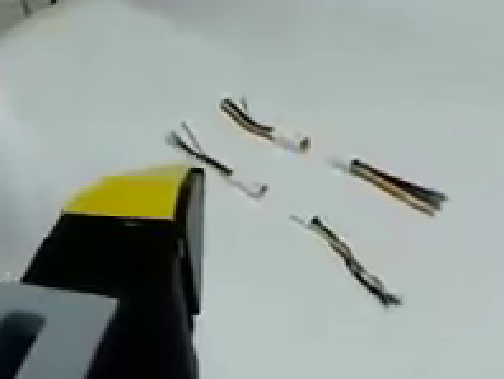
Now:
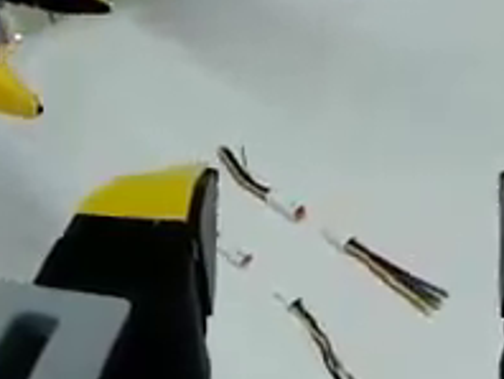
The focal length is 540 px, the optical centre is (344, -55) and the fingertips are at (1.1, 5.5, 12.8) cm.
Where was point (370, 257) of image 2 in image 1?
[373, 173]
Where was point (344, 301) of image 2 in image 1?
[357, 213]
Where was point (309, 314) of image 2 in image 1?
[327, 228]
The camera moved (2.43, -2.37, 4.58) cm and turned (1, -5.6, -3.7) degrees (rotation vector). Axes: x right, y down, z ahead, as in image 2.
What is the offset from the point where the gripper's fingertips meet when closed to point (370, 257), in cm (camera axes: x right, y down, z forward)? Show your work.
Match in image 1: (373, 173)
Lens distortion: too large to triangulate
Estimated depth ~ 27.2 cm
Right of the camera ~ 1.5 cm
Down from the camera ~ 17.9 cm
Offset = (right, down, depth) - fingertips = (1.5, 17.9, 27.2) - (1.1, 5.5, 12.8) = (0.4, 12.4, 14.4) cm
Between the fingers? no
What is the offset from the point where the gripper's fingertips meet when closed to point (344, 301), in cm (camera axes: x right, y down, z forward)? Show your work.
Match in image 1: (357, 213)
Lens distortion: too large to triangulate
Estimated depth ~ 24.5 cm
Right of the camera ~ 0.0 cm
Down from the camera ~ 19.2 cm
Offset = (right, down, depth) - fingertips = (0.0, 19.2, 24.5) - (1.1, 5.5, 12.8) = (-1.1, 13.7, 11.7) cm
Between the fingers? no
